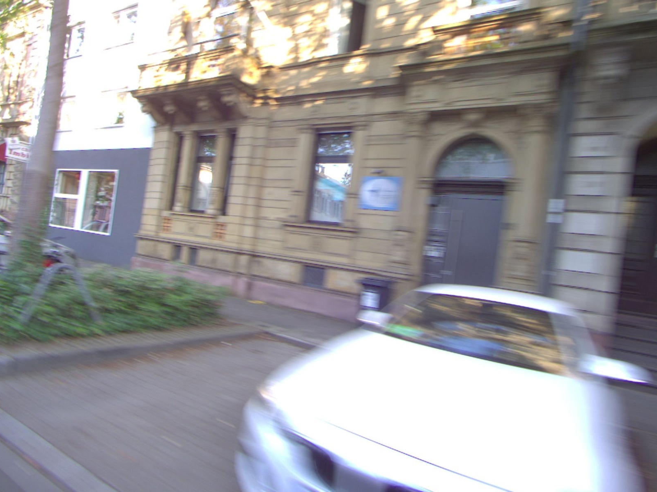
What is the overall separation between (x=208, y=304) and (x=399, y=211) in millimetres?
4024

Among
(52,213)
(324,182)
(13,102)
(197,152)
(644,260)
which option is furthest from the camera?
(13,102)

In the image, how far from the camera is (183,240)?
11338 millimetres

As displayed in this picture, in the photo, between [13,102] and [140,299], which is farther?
[13,102]

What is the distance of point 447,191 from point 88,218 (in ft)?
43.5

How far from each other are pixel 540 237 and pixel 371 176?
355 cm

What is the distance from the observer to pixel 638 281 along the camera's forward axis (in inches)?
293

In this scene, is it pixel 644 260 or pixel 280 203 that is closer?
pixel 644 260

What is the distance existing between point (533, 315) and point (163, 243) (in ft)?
35.9

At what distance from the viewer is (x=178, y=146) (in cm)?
1252

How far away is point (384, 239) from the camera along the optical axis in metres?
8.62

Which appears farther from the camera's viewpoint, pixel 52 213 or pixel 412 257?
pixel 412 257

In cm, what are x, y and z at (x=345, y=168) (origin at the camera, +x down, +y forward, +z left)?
(-184, 1000, -42)

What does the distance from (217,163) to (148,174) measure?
3066 mm

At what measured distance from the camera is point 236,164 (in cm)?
1065

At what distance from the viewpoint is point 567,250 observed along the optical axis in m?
6.65

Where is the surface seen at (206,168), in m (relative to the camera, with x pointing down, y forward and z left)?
(-2.30, 12.51, 3.74)

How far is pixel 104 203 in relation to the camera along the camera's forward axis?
1476cm

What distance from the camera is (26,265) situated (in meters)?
4.79

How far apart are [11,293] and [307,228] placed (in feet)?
19.5

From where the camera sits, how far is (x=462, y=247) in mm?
7969

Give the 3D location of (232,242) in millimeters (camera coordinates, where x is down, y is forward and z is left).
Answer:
(-82, 10538, 2506)

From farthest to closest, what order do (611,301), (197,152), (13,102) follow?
(13,102)
(197,152)
(611,301)
